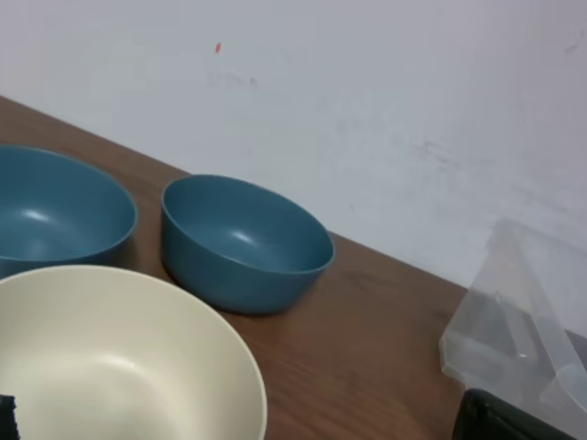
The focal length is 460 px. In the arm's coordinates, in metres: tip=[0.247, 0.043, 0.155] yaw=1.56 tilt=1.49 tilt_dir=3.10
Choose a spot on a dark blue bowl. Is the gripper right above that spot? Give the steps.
Dark blue bowl: at (9, 210)
Going straight down, the gripper lands: below the picture
Offset right in the picture: about -0.149 m
Offset up in the picture: about 0.300 m
Picture right, in the arm's axes = (cos(yaw), sin(yaw)) = (cos(1.56), sin(1.56)) = (0.011, 1.000)
Picture up, in the arm's axes = (-sin(yaw), cos(yaw)) = (-1.000, 0.011)
Move = offset right * picture right + offset up * picture up = -0.149 * (0.011, 1.000) + 0.300 * (-1.000, 0.011) = (-0.302, -0.146) m
Goal = tip + move = (0.247, 0.043) + (-0.302, -0.146) = (-0.055, -0.103) m
Distance to move = sqrt((-0.302)^2 + (-0.146)^2) = 0.335 m
Lined up (within 0.02 m)? 0.335 >= 0.02, so no
